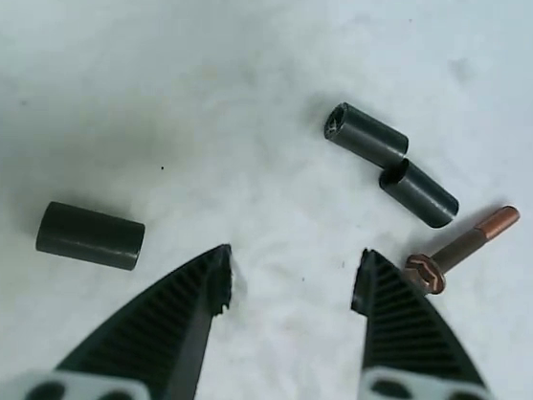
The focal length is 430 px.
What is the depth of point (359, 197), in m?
0.19
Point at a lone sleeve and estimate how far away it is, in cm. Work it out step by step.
Position in the image: (89, 235)
Edge pixels: (40, 224), (140, 249)
Size in pixels = √((140 − 40)² + (249 − 224)²) = 103 px
Real size ≈ 3.3 cm
Depth = focal length × real size ÷ size in pixels = 430 × 3.3 ÷ 103 = 13.8 cm
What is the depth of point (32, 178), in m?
0.15
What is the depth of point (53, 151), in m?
0.15
